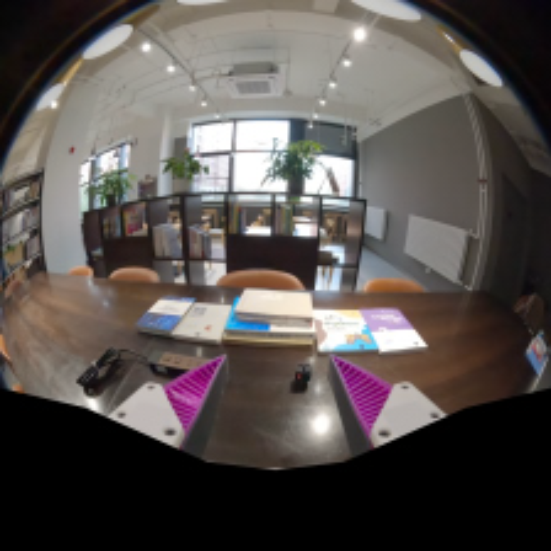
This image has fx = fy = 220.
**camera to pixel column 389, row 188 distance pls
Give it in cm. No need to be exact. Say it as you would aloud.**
four hundred six centimetres

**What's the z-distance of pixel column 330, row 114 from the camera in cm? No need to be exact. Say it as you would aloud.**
four hundred forty-one centimetres

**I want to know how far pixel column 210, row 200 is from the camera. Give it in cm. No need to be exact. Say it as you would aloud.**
five hundred sixty-one centimetres

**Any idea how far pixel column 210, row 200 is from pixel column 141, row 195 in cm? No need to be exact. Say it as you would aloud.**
two hundred twenty-five centimetres

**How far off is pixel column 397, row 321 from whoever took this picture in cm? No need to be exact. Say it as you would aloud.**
seventy-three centimetres

